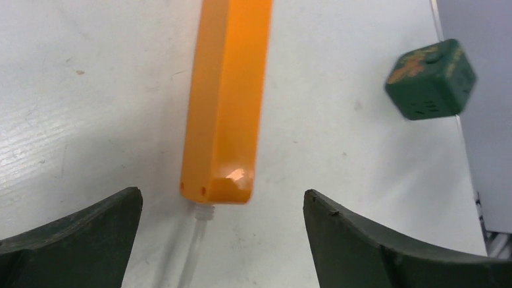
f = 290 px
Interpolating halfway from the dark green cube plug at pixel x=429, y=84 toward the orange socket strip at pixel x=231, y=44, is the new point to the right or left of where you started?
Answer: left
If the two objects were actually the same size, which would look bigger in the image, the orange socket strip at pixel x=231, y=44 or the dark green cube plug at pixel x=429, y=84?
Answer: the orange socket strip
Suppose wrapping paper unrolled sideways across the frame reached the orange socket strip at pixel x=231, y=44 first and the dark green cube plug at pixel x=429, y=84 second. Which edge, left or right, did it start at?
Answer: left
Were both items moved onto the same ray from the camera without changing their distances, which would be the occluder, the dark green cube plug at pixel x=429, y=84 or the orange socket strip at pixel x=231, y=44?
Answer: the orange socket strip
